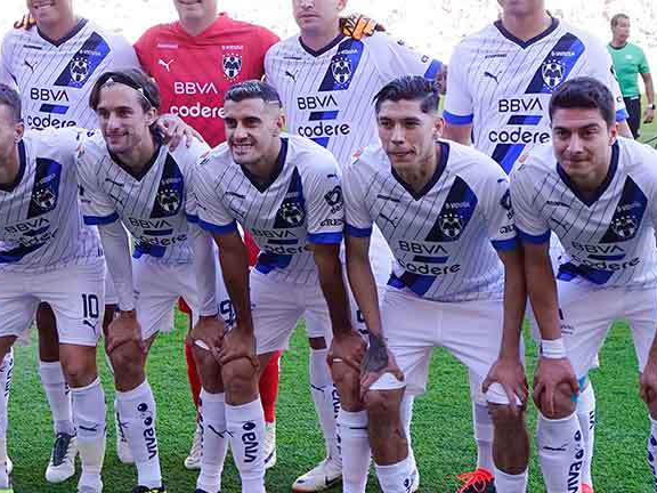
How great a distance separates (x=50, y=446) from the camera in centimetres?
501

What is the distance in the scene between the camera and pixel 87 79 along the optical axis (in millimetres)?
4770

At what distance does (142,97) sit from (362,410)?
4.63ft

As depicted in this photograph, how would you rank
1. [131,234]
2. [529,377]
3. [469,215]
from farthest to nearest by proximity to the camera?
[529,377] → [131,234] → [469,215]

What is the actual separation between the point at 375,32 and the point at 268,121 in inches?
42.0

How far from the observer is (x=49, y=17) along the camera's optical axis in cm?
472

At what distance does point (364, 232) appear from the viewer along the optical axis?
12.6 feet

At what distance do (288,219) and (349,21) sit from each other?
1170 mm

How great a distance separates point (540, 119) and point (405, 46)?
75 centimetres

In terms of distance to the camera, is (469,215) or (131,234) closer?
(469,215)

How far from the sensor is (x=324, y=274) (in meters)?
3.86

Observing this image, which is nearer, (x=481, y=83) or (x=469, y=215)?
(x=469, y=215)

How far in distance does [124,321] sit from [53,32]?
1501mm

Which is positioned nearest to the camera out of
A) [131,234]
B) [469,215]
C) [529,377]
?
[469,215]

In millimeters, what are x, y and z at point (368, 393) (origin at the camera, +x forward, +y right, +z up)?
(3802, 141, -516)

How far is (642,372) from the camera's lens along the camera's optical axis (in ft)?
12.0

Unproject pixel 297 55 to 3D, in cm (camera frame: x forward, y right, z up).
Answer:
(461, -14, 84)

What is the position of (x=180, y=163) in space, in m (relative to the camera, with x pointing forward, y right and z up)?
(4.04, -0.57, 0.32)

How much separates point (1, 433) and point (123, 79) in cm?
156

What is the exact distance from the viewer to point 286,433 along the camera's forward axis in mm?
5140

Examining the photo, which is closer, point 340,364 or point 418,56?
point 340,364

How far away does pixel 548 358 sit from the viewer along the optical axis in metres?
3.62

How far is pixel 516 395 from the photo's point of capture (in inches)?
143
